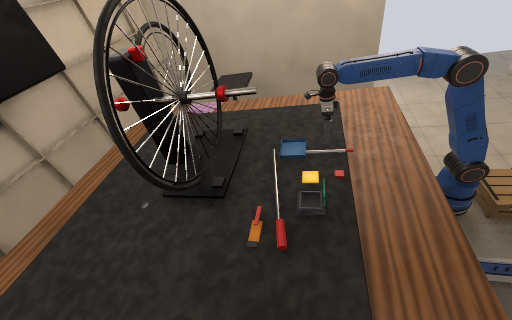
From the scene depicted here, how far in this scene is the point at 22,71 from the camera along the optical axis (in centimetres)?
125.3

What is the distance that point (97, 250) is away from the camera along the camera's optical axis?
1.04 meters

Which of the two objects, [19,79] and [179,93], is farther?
[19,79]

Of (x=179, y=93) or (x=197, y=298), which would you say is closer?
(x=197, y=298)

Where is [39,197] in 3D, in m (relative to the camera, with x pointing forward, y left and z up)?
(1.617, 1.529, -0.265)

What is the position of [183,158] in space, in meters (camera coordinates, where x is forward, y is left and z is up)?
(1.321, 0.418, 0.009)

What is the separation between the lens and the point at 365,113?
1437 mm

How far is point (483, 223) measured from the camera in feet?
4.15

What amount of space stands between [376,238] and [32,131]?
2182mm

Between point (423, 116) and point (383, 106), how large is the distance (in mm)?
1390

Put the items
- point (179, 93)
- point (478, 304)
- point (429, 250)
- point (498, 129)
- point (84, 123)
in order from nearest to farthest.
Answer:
point (478, 304) < point (429, 250) < point (179, 93) < point (84, 123) < point (498, 129)

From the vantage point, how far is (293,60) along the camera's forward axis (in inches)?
106.09

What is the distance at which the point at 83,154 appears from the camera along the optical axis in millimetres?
1926

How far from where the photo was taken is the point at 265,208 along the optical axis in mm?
1028

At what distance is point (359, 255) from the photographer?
2.628 ft

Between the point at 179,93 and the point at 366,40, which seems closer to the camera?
the point at 179,93

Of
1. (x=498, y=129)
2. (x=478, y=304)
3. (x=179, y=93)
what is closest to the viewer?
(x=478, y=304)

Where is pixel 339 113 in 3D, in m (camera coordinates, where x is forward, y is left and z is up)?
(1.461, -0.533, 0.297)

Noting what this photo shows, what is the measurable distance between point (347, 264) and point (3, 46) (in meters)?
1.91

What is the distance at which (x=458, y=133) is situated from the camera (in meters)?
1.01

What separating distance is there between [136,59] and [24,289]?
1079 millimetres

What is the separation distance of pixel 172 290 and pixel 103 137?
71.35 inches

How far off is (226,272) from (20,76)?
1511 millimetres
